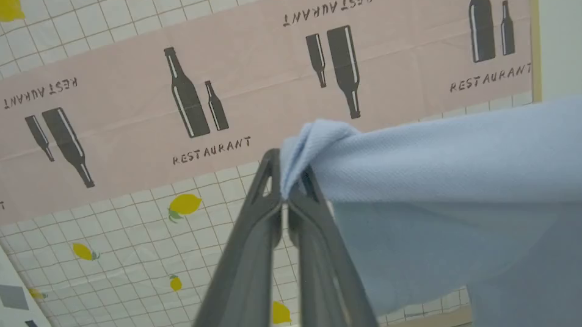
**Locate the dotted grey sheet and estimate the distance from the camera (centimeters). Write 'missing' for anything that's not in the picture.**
missing

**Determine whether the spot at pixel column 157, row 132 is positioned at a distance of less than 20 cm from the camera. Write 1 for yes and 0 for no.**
0

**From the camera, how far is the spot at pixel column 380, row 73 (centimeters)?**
Roughly 58.2 cm.

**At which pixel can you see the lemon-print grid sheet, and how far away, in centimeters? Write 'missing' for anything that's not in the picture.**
column 126, row 245, 67.9 cm

